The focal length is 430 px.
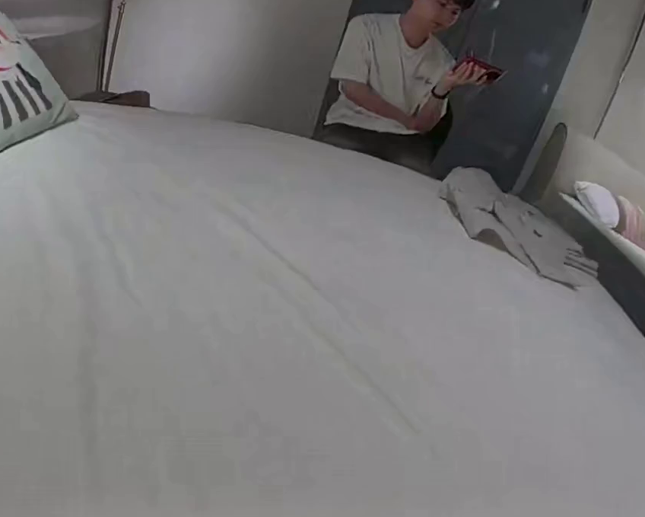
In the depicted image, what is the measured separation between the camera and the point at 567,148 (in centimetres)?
266.6

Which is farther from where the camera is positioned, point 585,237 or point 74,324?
point 585,237

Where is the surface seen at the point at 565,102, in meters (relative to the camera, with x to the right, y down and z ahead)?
(1.698, -1.196, 2.728)

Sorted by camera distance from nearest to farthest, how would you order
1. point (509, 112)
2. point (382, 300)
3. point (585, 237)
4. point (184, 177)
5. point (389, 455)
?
1. point (389, 455)
2. point (382, 300)
3. point (184, 177)
4. point (585, 237)
5. point (509, 112)

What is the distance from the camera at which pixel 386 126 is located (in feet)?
5.051

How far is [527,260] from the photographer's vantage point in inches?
35.55

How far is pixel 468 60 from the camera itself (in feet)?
4.206

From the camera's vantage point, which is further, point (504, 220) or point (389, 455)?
point (504, 220)

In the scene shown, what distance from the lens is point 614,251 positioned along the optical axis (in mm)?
2083

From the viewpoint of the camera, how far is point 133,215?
0.556m

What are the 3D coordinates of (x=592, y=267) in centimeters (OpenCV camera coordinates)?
(75.3, -2.3, 108.6)

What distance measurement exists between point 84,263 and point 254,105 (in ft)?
7.746

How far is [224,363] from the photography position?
0.360 m

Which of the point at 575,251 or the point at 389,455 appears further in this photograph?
the point at 575,251

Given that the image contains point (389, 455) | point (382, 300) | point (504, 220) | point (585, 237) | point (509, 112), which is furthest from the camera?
point (509, 112)

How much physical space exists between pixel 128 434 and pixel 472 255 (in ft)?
2.290

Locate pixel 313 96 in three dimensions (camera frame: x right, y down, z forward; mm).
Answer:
(-29, -1004, 2604)

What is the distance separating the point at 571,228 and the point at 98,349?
2.798 metres

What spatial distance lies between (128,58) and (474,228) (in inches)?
92.49

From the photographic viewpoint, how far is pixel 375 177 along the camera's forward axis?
1.051 metres

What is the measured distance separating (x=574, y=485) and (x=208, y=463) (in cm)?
37.5

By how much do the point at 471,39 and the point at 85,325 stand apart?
290.0cm

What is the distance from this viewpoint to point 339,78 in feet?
5.042
